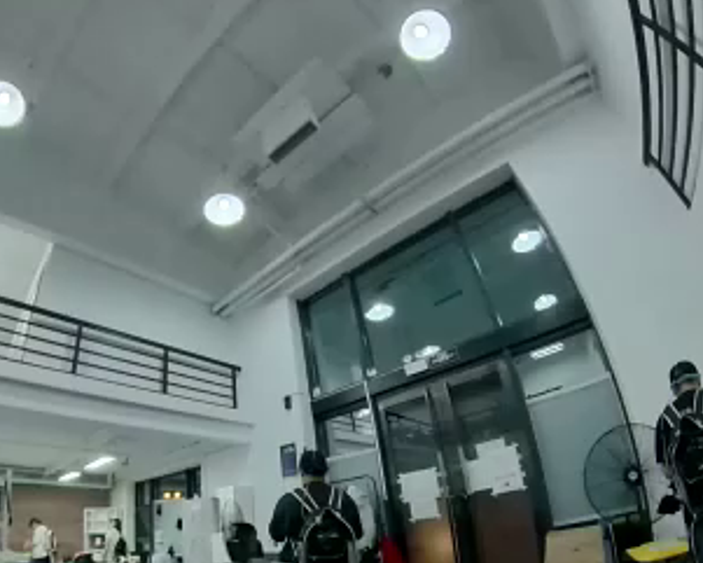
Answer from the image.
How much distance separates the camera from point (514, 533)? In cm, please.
314.0 cm.
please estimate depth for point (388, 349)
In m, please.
5.083 m.
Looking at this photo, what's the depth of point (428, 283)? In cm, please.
519.1 cm.
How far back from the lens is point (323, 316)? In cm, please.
601.9 cm.
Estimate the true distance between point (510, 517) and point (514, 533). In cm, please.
18.2 cm.
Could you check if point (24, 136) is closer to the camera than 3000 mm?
No.
